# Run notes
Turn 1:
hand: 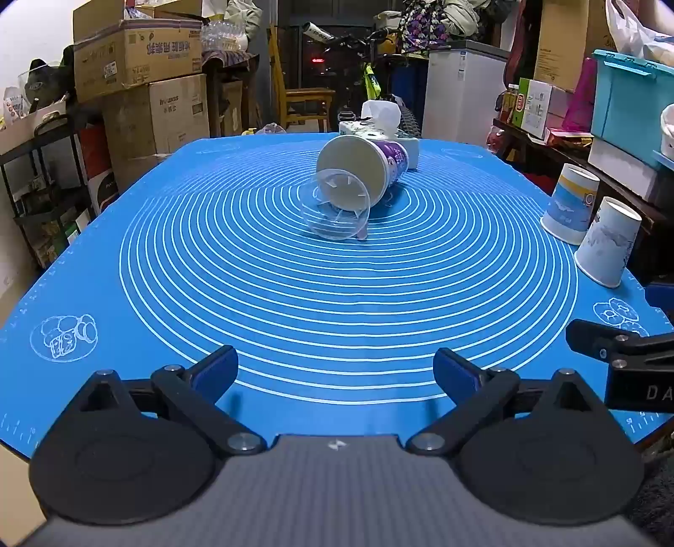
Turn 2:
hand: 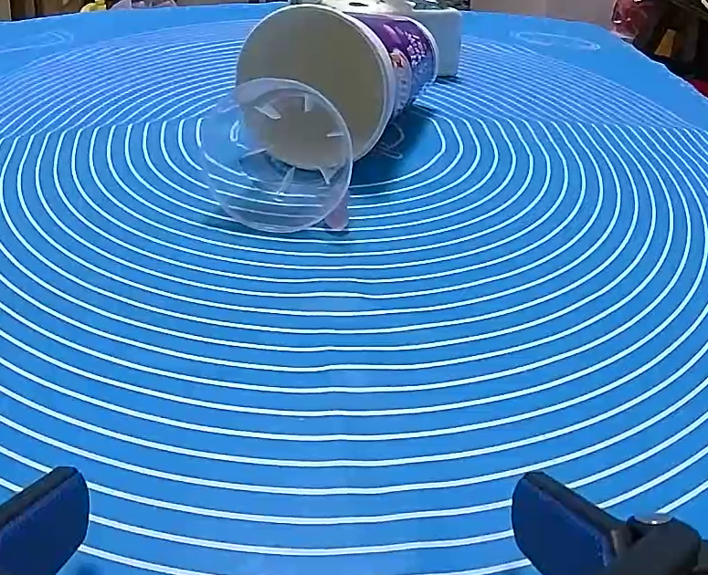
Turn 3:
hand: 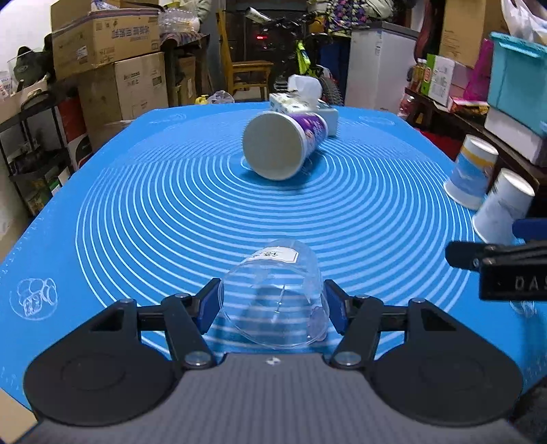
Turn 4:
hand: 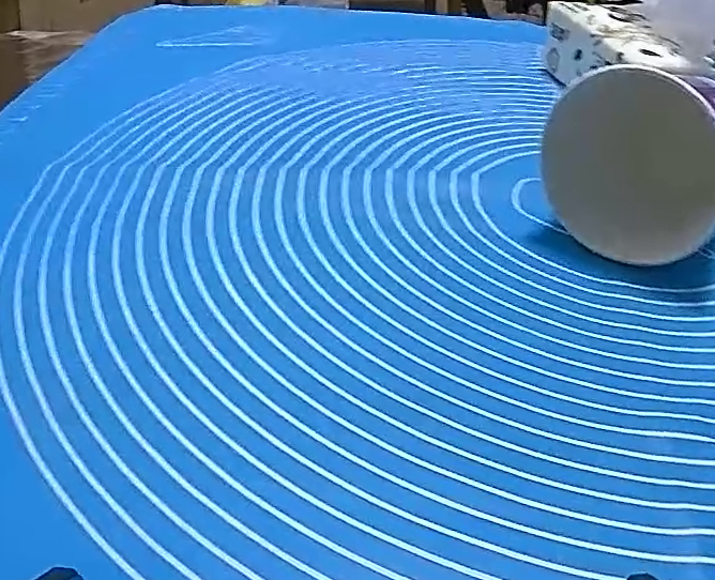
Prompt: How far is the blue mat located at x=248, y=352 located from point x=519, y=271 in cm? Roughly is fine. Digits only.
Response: 11

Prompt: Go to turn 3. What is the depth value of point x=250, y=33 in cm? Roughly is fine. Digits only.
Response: 232

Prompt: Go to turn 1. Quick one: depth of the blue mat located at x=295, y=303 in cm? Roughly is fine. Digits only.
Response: 21

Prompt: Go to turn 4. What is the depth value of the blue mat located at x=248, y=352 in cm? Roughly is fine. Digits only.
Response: 26

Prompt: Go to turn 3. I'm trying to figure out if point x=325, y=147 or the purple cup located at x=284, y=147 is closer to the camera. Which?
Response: purple cup located at x=284, y=147

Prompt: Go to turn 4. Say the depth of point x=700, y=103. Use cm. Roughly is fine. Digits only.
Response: 27

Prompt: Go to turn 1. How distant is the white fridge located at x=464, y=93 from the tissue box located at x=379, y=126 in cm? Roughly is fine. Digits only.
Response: 115

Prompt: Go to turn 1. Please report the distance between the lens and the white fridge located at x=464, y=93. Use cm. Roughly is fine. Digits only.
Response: 123

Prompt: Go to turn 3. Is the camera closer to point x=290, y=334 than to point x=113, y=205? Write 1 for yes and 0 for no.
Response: 1

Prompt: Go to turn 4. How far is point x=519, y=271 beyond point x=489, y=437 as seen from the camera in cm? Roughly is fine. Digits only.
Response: 8

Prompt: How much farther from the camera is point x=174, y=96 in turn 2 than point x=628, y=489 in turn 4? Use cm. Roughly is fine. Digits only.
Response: 20

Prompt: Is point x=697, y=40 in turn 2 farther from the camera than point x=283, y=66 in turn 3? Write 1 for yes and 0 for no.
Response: 0

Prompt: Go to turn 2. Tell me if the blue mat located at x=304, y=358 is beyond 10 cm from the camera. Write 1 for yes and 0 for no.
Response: 1

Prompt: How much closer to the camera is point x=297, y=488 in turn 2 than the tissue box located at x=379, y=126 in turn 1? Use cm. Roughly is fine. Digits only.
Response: 27

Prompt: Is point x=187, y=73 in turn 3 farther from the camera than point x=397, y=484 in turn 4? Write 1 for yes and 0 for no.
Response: 1

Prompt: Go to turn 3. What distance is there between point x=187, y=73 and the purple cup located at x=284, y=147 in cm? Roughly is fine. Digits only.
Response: 149

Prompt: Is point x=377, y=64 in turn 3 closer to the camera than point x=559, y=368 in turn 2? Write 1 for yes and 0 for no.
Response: 0

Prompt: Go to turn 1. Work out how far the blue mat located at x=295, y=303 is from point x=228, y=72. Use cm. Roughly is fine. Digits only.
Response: 158

